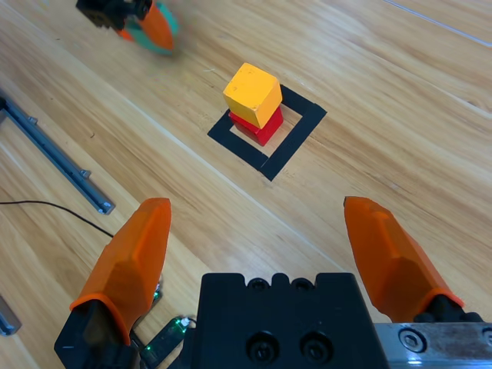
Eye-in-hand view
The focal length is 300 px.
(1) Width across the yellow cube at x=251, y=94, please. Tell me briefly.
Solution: roughly 52 mm
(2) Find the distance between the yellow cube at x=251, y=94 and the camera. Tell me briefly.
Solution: About 280 mm from the camera.
